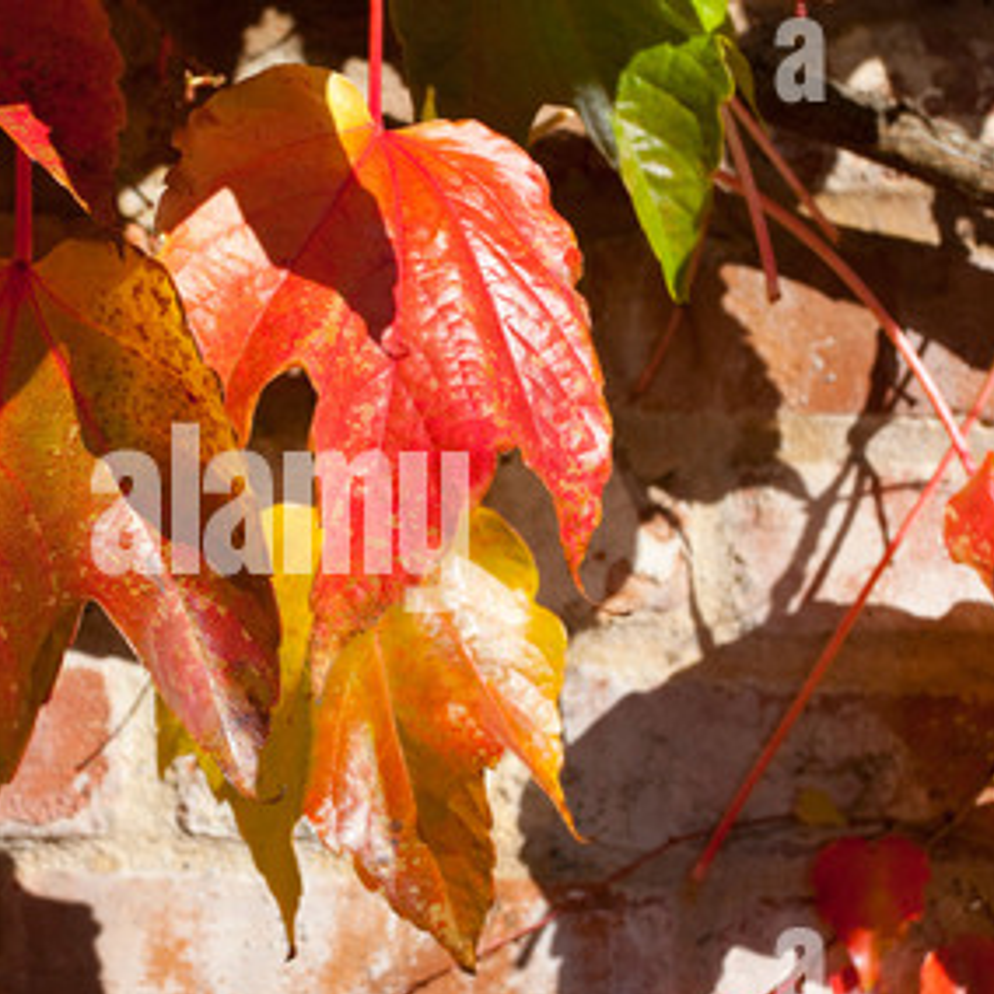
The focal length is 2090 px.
> Compute the depth of the green leaf at (673, 145) in camera coordinates. [cm] Tell me briefly.
Its depth is about 52.1 centimeters.
> How far off is the red vine stem at (859, 603) from whoever took this picture? [cm] Tell me briefly.
It's 65.4 centimeters away.
